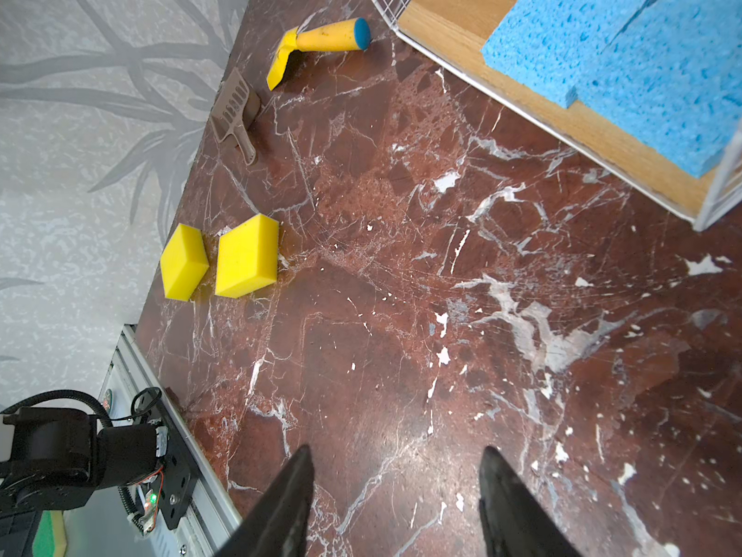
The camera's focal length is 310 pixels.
### Quick one: is the yellow sponge at (247, 246) leftward of the tool tip? Write 1 for yes and 0 for no.
1

### Quick one: is the yellow scoop leftward of the tool tip? Write 1 for yes and 0 for no.
1

### The yellow scoop relative to the end effector axis, up/down, as seen from the wrist camera? Answer in a sentence.
Nudge it 15.4 cm up.

### Would moving the gripper 52 cm in its pointing direction leave it still before the yellow sponge at (247, 246)? Write 1 for yes and 0 for no.
0

